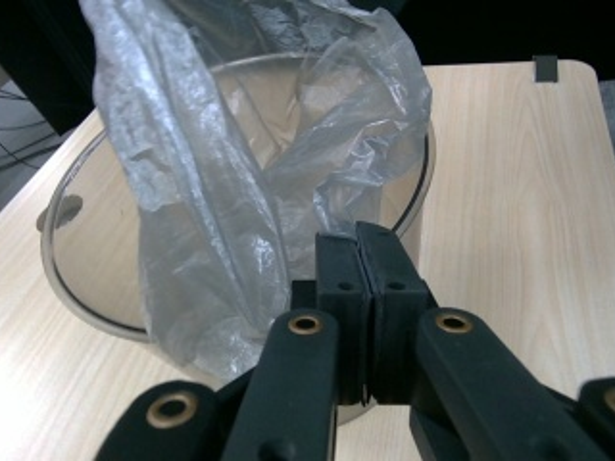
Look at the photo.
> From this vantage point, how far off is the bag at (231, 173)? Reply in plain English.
The bag at (231, 173) sits about 13.2 centimeters away.
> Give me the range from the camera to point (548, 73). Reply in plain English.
The depth is 41.4 centimeters.
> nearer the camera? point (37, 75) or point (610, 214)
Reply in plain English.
Should be point (610, 214).
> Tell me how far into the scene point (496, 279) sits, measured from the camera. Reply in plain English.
About 28.5 centimeters from the camera.
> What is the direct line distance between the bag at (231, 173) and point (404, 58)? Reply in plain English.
Roughly 8.6 centimeters.
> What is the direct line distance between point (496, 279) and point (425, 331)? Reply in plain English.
Roughly 24.4 centimeters in a straight line.
